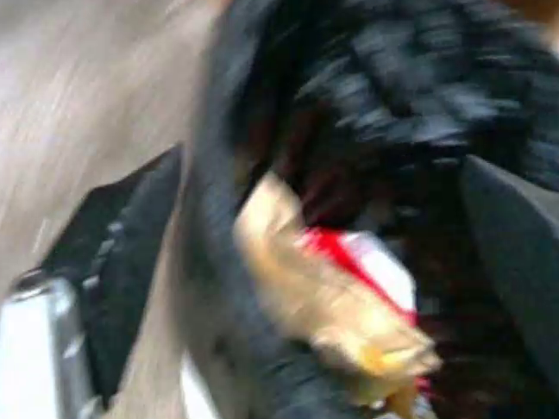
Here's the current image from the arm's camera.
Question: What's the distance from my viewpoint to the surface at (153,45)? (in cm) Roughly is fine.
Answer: Approx. 50 cm.

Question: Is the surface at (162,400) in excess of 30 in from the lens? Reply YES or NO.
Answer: NO.

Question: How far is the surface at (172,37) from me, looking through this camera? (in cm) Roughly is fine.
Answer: Approx. 51 cm.

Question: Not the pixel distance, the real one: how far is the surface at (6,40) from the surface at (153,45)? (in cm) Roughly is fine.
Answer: Approx. 15 cm.

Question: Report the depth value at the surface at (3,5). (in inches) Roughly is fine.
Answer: Approx. 18 in.

